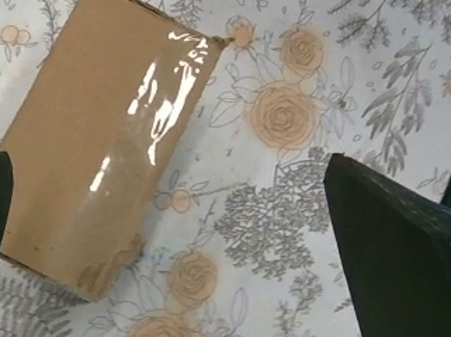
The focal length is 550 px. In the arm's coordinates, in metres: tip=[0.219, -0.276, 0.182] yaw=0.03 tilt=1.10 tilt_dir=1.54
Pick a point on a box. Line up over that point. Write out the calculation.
Box: at (104, 138)
Where the gripper would land: (152, 182)
Offset right in the image ≈ -0.019 m
Offset up in the image ≈ 0.016 m
Image right, in the arm's axes = (cos(yaw), sin(yaw)) = (cos(0.03), sin(0.03)) = (1.000, 0.030)
Image up, in the arm's axes = (-sin(yaw), cos(yaw)) = (-0.030, 1.000)
Move = offset right * image right + offset up * image up = -0.019 * (1.000, 0.030) + 0.016 * (-0.030, 1.000) = (-0.019, 0.015) m
Goal = tip + move = (0.219, -0.276) + (-0.019, 0.015) = (0.200, -0.261) m
Length of the move = sqrt((-0.019)^2 + 0.015^2) = 0.024 m
Already lined up (within 0.02 m)? 0.024 >= 0.02, so no
